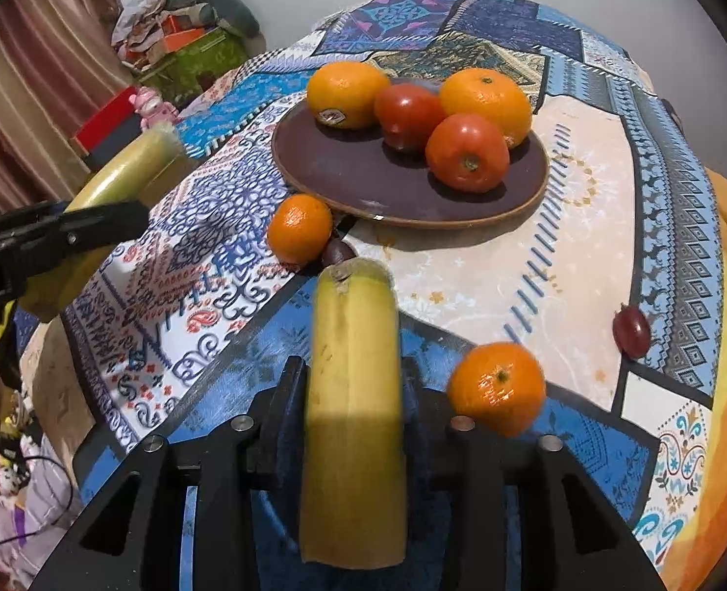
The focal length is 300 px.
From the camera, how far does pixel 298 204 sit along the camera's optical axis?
0.442ft

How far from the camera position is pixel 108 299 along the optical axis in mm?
147

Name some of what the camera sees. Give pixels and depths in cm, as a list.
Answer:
- patchwork tablecloth [184, 282]: 14.7 cm
- small mandarin [496, 387]: 8.6 cm
- dark grape [337, 253]: 13.7 cm
- brown plate [356, 183]: 17.5 cm

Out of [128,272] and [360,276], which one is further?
[128,272]

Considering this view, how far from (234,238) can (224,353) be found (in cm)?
7.3

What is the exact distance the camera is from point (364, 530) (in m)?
0.065

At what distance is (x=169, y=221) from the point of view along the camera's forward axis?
18.1cm

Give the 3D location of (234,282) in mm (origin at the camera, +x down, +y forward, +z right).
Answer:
(-7, 145, -65)

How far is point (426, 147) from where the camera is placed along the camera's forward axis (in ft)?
0.509

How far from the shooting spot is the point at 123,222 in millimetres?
93

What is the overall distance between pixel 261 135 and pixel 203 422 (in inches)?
9.17

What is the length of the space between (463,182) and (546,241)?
0.186 feet

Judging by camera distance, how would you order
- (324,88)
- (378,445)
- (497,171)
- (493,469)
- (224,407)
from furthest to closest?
(324,88) → (497,171) → (224,407) → (378,445) → (493,469)

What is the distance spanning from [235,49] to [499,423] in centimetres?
176.5

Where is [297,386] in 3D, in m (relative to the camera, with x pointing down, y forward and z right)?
(0.030, 0.093, -0.021)

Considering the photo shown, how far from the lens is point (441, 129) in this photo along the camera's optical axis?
143 mm

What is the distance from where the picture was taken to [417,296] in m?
0.139

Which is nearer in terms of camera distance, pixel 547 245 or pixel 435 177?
pixel 547 245
